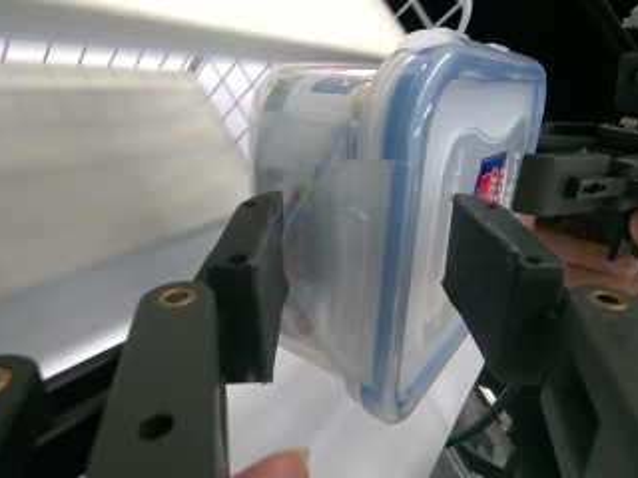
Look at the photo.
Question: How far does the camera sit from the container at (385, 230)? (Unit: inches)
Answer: 4.0 inches

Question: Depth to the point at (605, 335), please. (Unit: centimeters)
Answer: 6.1 centimeters

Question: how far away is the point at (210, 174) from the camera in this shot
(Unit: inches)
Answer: 15.1 inches

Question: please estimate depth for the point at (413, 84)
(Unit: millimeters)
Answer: 93 millimeters

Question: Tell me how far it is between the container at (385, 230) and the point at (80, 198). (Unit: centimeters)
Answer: 26.3 centimeters

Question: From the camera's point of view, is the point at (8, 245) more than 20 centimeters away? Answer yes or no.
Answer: Yes

